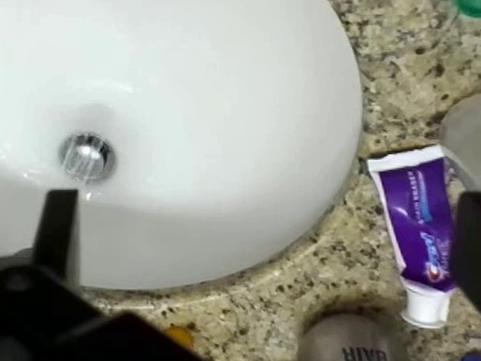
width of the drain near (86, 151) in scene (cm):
4.4
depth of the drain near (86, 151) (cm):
53.7
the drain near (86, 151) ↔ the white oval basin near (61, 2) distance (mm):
119
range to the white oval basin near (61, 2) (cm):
48.8
